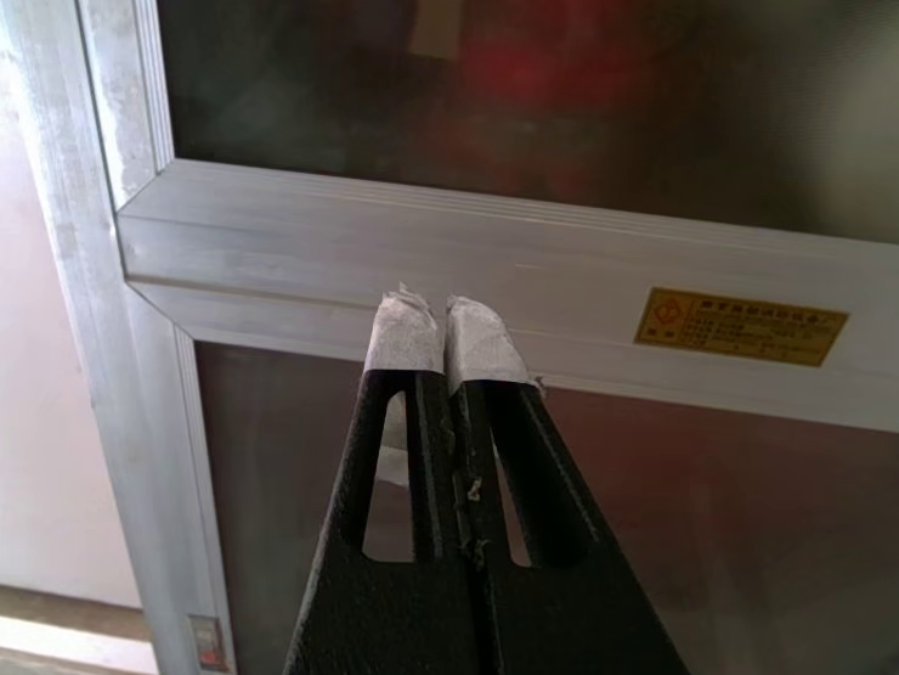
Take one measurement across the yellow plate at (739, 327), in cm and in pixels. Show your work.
Real size ~ 9.0 cm
Edge pixels: (643, 315), (835, 340)
Size in the image = sqrt((835 - 643)**2 + (340 - 315)**2) = 194 px
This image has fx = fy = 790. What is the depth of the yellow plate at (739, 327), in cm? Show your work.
Distance = focal length * real size / size in the image = 790 * 9.0 / 194 = 36.6 cm
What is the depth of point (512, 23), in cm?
30.4
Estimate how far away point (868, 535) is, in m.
0.447
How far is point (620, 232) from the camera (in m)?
0.350
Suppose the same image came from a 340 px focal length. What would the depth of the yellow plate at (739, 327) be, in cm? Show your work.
Distance = focal length * real size / size in the image = 340 * 9.0 / 194 = 15.8 cm
